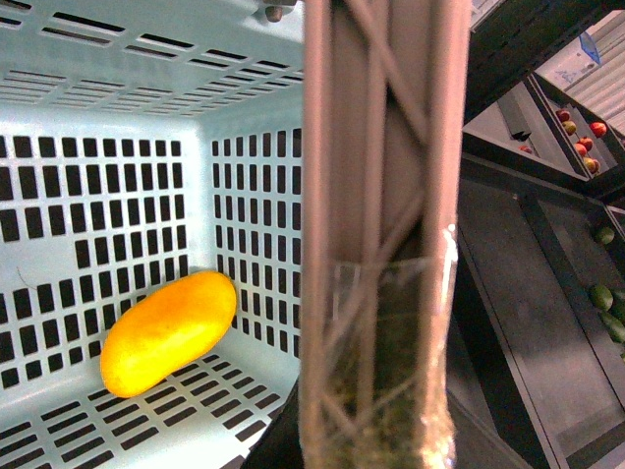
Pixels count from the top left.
> What's nearer the camera in this picture, pixel 129,333 or pixel 154,225?
pixel 129,333
> As seen in the photo, which lies farther from the camera: pixel 15,234 or pixel 106,259?
pixel 106,259
> is the camera less than 420 mm away from the mango at pixel 168,333
Answer yes or no.
yes
> More than 190 mm between the camera and pixel 166,215? Answer yes or no.
yes
